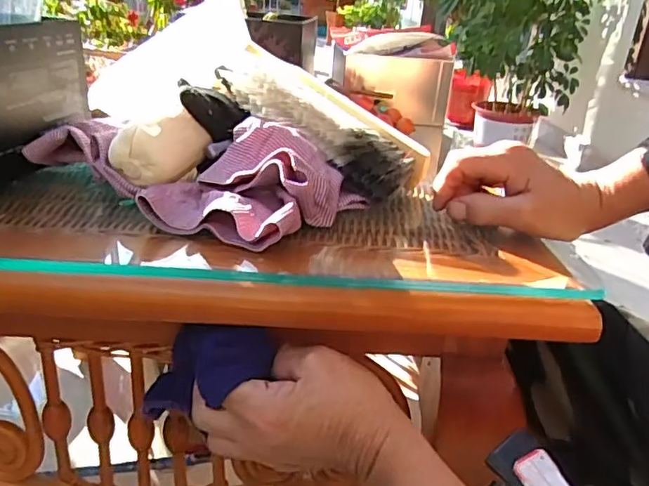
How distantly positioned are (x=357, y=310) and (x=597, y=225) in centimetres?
20.3

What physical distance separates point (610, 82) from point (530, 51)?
357mm

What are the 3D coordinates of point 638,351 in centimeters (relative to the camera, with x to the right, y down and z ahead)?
(25.0, 8.6, 43.5)

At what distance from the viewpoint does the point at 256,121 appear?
1.345 ft

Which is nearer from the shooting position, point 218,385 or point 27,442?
point 218,385

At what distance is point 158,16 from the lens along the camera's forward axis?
1056 mm

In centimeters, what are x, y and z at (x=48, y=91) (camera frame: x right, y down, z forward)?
(-21.9, -12.0, 43.5)

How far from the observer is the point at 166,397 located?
1.175 feet

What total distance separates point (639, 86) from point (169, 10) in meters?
1.787

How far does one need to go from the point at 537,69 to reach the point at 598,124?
354 millimetres

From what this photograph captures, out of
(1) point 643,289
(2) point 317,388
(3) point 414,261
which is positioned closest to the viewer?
(2) point 317,388

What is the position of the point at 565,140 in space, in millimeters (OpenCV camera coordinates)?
(1114, -476, 2533)

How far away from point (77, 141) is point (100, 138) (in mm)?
33

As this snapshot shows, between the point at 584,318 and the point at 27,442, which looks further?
the point at 27,442

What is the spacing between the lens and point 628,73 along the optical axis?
2099mm

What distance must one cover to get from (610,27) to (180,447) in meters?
2.487

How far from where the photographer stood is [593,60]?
232.7 cm

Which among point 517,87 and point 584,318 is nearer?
point 584,318

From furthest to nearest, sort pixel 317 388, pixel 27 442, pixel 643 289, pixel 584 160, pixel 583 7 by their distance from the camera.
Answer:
pixel 584 160 > pixel 583 7 > pixel 643 289 > pixel 27 442 > pixel 317 388

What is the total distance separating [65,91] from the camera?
0.453 m

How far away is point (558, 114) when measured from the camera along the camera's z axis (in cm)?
249.9

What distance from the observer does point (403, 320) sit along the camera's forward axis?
0.332m

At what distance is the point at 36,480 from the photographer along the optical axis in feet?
1.397
